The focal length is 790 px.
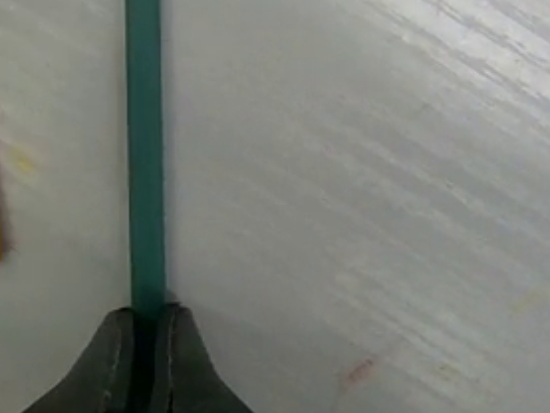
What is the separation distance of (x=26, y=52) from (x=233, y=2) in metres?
0.037

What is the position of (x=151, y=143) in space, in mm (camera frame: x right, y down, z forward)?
(-22, -11, 137)

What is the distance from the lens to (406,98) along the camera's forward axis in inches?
5.59

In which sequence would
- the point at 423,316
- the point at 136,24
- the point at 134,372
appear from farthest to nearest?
the point at 423,316, the point at 136,24, the point at 134,372

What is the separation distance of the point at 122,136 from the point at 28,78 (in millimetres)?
19

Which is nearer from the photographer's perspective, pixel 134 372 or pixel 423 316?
pixel 134 372

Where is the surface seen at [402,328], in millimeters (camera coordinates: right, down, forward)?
(24, 23, 154)

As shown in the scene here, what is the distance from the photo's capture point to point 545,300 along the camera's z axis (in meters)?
0.155

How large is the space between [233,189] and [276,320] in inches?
1.07

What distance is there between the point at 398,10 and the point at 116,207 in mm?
60

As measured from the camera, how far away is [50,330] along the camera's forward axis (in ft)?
0.480

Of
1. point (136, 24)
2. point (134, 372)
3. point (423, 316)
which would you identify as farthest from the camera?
point (423, 316)

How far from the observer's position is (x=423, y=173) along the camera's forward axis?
14.6cm

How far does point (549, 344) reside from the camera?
6.20 inches

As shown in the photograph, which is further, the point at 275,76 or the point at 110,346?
the point at 275,76

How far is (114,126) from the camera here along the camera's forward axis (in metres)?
0.138

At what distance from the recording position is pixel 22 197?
0.139 metres

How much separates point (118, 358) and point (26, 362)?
0.143ft

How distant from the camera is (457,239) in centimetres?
15.0

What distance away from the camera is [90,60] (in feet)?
0.441

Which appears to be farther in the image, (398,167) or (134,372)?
(398,167)

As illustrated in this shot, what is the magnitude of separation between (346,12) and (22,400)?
9.5 centimetres

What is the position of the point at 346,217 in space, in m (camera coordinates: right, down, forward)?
(0.013, 0.002, 0.147)
